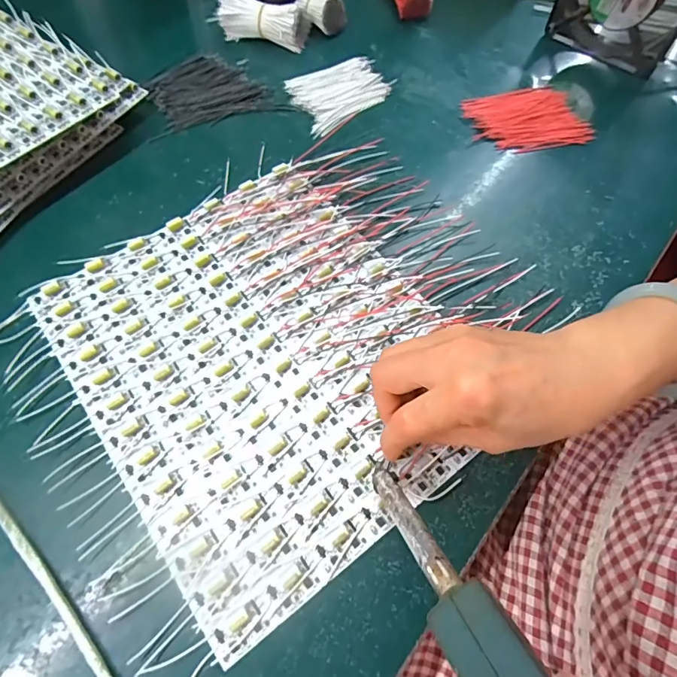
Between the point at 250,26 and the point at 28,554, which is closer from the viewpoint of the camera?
the point at 28,554

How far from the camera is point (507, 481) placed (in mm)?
286

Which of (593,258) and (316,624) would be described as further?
(593,258)

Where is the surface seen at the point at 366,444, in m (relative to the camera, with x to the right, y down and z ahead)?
(0.019, 0.070, 0.294)

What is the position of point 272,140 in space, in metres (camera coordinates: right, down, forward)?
(-0.062, -0.186, 0.418)

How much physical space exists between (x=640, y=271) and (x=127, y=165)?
438 millimetres

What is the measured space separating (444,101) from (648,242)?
231 mm

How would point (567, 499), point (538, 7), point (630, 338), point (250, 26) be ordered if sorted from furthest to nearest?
point (538, 7), point (250, 26), point (567, 499), point (630, 338)

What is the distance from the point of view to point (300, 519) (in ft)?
0.896

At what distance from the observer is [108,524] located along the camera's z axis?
26.8 centimetres

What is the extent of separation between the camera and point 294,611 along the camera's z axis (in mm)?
253

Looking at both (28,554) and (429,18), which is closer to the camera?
(28,554)

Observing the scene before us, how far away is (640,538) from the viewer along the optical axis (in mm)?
273

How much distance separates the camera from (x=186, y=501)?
27.5 centimetres

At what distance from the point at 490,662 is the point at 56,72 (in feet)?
1.617

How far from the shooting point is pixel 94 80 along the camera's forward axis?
1.220ft

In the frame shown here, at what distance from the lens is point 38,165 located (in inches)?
14.29

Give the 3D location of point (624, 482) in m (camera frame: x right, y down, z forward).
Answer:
(0.198, 0.099, 0.307)

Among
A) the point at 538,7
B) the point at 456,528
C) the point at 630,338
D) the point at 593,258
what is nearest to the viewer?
the point at 630,338

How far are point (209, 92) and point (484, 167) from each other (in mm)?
272

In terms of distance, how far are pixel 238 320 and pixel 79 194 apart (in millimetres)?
187

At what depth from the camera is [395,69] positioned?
1.510 ft

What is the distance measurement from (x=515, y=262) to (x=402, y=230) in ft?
0.310
